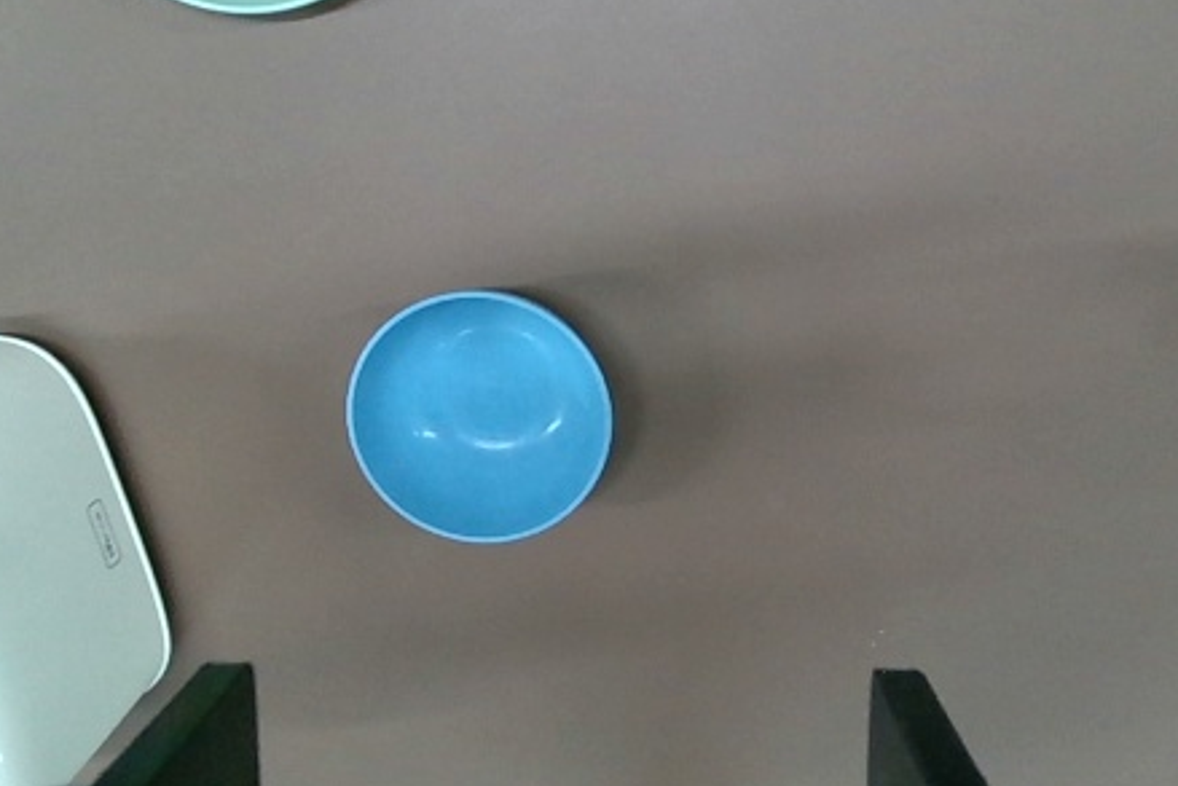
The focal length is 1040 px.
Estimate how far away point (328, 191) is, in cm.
55.8
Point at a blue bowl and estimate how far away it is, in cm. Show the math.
Pixel: (478, 409)
Opposite edges: (347, 417), (610, 417)
Size in pixels = 610 − 347 = 263 px
Physical size ≈ 13.6 cm
Distance = focal length × physical size ÷ size in pixels = 1040 × 13.6 ÷ 263 = 53.8 cm
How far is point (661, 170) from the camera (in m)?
0.55
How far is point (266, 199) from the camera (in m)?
0.56
